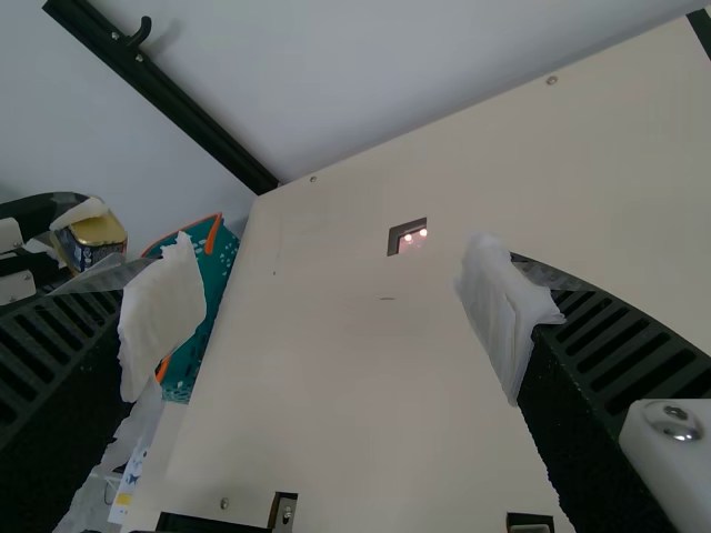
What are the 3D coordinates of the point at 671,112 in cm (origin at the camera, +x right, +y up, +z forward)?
(35.0, 17.0, 47.9)

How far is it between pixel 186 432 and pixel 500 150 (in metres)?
0.636

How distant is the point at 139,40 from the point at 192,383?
582mm

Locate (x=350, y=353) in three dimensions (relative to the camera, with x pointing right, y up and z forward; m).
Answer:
(-0.008, -0.115, 0.571)

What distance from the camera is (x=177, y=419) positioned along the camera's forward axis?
831mm

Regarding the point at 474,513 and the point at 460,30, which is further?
the point at 460,30

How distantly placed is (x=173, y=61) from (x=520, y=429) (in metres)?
0.770

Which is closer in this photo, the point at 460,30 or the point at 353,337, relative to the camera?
the point at 353,337

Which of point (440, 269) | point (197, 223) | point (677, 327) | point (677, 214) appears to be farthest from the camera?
point (197, 223)

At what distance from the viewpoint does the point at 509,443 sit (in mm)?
408

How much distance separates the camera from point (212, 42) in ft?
2.325

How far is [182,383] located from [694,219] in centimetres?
76.0

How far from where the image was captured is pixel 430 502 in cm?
42.2

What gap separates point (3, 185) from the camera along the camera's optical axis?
1.103m

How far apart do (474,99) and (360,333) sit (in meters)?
0.433

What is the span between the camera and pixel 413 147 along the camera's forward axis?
2.328 ft

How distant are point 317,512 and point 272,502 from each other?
71mm

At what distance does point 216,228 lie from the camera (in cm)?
86.4

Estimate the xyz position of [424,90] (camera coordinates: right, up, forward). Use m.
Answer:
(0.114, 0.292, 0.723)

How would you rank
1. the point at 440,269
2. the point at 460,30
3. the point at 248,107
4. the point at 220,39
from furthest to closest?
the point at 248,107
the point at 220,39
the point at 460,30
the point at 440,269

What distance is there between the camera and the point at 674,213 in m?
0.425

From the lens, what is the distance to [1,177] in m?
1.074

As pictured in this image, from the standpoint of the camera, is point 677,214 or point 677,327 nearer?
point 677,327
